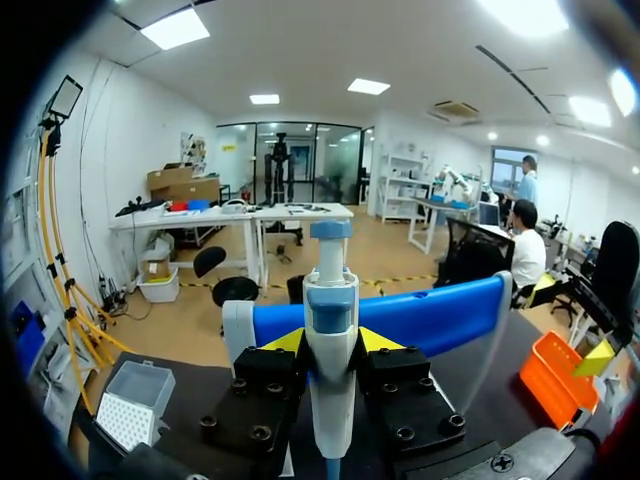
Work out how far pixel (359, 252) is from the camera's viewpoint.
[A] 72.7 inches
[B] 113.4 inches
B
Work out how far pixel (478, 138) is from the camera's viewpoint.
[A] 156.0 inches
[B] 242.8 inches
A
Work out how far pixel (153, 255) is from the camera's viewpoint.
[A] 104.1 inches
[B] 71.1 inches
B
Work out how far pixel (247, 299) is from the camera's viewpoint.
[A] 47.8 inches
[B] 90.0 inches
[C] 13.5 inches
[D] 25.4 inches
A
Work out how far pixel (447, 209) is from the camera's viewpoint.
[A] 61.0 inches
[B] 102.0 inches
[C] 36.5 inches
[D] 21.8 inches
B
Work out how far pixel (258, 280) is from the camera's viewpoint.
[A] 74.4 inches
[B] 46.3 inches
A
